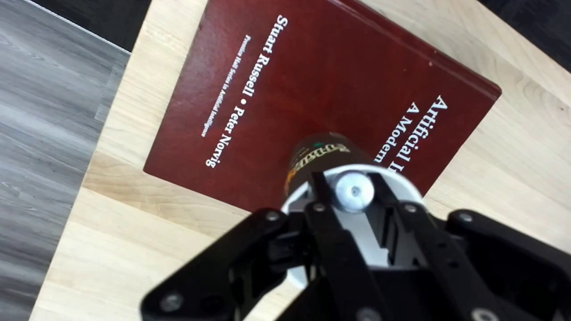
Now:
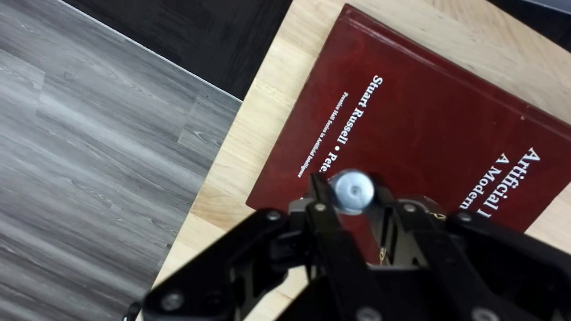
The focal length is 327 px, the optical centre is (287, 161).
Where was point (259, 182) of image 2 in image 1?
[157, 144]
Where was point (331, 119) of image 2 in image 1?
[233, 68]
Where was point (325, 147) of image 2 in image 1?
[230, 101]
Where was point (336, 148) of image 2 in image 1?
[242, 101]
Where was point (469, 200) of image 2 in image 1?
[383, 153]
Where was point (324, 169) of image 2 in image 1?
[230, 126]
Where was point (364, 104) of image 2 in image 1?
[269, 49]
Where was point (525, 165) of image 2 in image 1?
[434, 114]
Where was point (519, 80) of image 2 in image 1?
[429, 27]
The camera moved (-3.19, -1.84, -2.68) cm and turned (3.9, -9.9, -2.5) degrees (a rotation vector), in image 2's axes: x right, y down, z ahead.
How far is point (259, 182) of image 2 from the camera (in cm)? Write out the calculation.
In image 1: (157, 144)
Lens distortion: small
Without the rotation = (157, 144) rotated by (-3.9, 9.9, 2.5) degrees = (219, 162)
Disparity in x = 219 - 259 = -40 px
Pixels from centre = 219 - 287 = -68 px
Depth = (focal length * move right - pixels from centre * move ahead) / disparity = (327 * (-3.19) - (-68) * (-2.68)) / (-40) = (-1043.13 - 182.24) / (-40) = -1225.37 / (-40) = 30.6 cm
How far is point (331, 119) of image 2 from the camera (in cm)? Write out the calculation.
In image 1: (233, 68)
Lens distortion: small
Without the rotation = (233, 68) rotated by (-3.9, 9.9, 2.5) degrees = (294, 92)
Disparity in x = 294 - 331 = -37 px
Pixels from centre = 294 - 287 = 7 px
Depth = (focal length * move right - pixels from centre * move ahead) / disparity = (327 * (-3.19) - 7 * (-2.68)) / (-37) = (-1043.13 - (-18.76)) / (-37) = -1024.37 / (-37) = 27.7 cm
